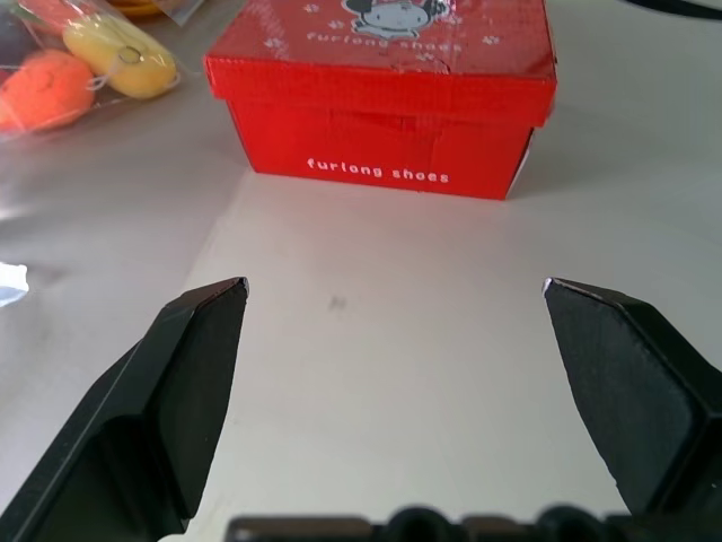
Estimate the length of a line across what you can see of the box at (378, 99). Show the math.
Physical size ≈ 18.2 cm
Edge pixels: (225, 99), (552, 99)
Size in the image = 552 - 225 = 327 px
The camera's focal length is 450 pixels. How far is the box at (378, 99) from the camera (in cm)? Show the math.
Distance from the camera = focal length × physical size / size in the image = 450 × 18.2 / 327 = 25.0 cm
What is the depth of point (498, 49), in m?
0.240
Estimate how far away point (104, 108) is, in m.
0.350
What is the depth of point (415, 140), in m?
0.263
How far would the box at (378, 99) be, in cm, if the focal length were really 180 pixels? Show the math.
Distance from the camera = focal length × physical size / size in the image = 180 × 18.2 / 327 = 10.0 cm
